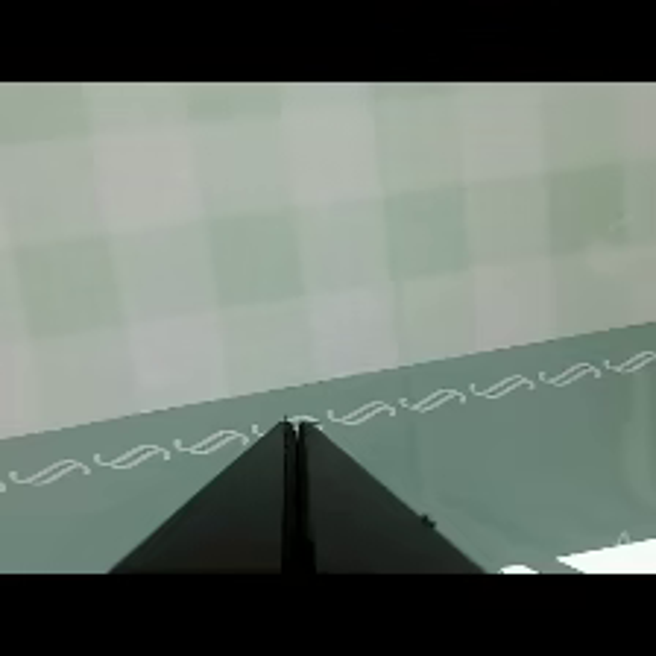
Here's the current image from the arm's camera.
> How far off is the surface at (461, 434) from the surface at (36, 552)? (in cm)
Estimated: 19.9 centimetres.
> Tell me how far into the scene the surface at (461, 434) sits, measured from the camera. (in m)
It's about 0.334 metres away.
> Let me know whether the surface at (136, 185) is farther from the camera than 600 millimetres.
No
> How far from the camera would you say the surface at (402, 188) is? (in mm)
Close to 310 millimetres.
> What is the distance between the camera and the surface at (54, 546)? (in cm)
Somewhere near 30.8 centimetres.
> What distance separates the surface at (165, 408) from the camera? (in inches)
It's 12.1 inches away.
